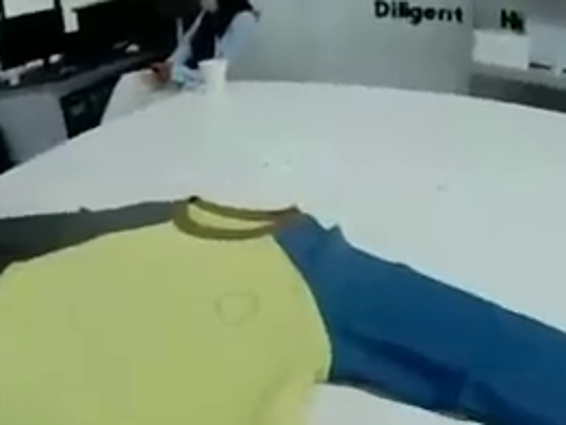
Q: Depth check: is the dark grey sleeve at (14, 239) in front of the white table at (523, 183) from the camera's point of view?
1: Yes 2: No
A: 1
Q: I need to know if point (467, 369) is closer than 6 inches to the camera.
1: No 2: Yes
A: 1
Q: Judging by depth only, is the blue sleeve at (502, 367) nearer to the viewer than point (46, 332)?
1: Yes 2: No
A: 1
